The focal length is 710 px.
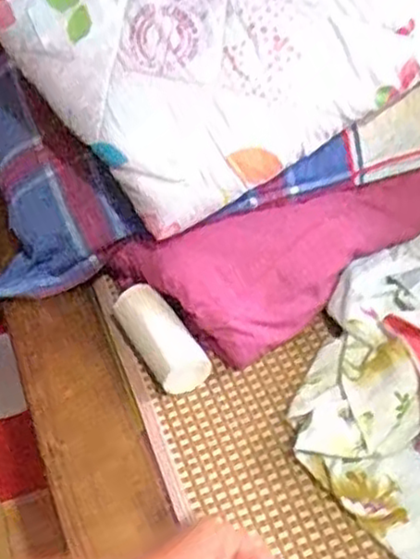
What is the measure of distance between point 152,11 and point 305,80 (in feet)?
0.571

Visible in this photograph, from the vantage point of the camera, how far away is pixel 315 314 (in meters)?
0.812

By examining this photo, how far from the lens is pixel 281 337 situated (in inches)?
31.58

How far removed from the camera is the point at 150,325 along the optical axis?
79.2 cm

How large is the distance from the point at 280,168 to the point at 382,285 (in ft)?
0.556

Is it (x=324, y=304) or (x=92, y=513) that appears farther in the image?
(x=324, y=304)

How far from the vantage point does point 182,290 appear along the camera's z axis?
2.563ft

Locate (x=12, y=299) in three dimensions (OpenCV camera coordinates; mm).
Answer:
(-237, 24, 842)

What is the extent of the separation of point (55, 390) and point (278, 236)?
296 millimetres

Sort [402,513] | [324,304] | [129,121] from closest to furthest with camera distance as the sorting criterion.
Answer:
[402,513]
[129,121]
[324,304]

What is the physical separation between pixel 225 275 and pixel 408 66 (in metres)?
0.291

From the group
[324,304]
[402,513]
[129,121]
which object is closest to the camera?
[402,513]

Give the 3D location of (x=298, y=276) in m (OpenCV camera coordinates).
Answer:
(0.095, -0.001, 0.790)

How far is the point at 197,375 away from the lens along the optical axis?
0.769 meters

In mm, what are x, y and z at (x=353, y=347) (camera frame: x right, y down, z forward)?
(153, 74, 770)

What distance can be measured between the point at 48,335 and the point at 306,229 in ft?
1.026

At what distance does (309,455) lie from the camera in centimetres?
69.6

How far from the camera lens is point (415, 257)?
2.788 feet

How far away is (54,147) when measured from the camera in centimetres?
83.3

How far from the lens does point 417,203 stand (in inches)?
34.86

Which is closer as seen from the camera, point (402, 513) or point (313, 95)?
point (402, 513)

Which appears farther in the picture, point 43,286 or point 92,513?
point 43,286

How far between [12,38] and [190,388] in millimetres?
423
